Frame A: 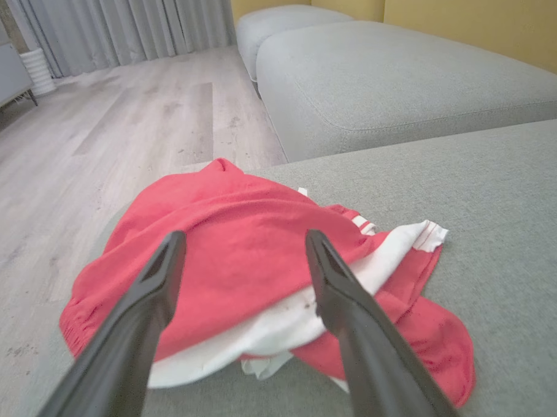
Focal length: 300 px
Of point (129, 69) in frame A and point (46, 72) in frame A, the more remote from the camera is point (129, 69) in frame A.
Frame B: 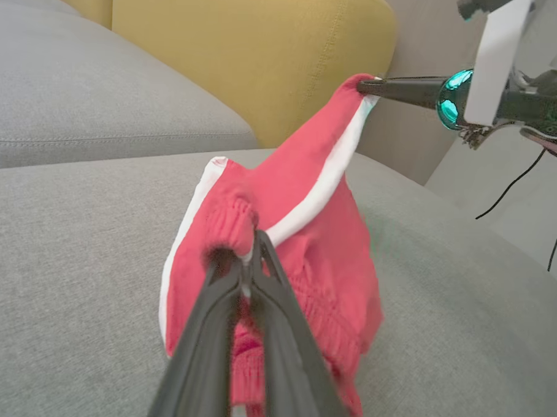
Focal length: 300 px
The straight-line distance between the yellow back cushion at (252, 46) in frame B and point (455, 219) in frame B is 55.4 cm.
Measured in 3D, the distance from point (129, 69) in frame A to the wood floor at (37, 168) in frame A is 197.6 cm.
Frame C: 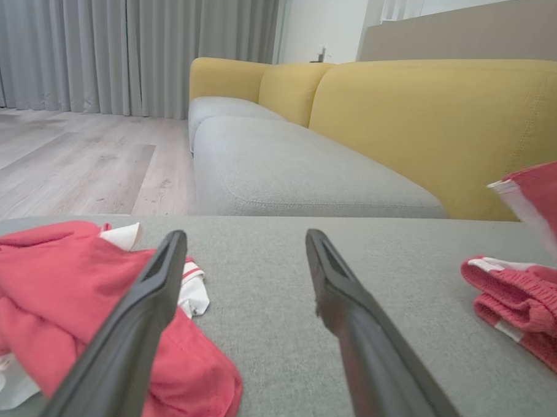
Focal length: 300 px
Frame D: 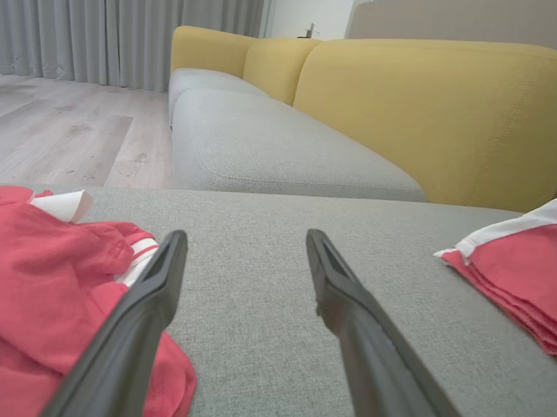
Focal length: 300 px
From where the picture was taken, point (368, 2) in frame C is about 171.4 cm away.
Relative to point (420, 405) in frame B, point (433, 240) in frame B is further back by 21.6 cm.
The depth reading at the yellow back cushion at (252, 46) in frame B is 69.1 cm.
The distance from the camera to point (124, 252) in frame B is 20.9 cm.
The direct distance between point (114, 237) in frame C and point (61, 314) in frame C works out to 7.2 cm.
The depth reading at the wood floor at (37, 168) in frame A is 133.6 cm.
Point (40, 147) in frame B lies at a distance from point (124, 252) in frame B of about 27.3 cm.
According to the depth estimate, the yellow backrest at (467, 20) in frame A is 97.3 cm from the camera.
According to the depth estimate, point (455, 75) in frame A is 66.6 cm from the camera.
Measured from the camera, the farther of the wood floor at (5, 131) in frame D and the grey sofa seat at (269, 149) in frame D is the wood floor.
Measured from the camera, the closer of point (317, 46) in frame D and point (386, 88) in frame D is point (386, 88) in frame D.
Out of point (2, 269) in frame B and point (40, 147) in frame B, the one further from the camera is point (40, 147) in frame B.
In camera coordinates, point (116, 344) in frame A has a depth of 5.8 cm.
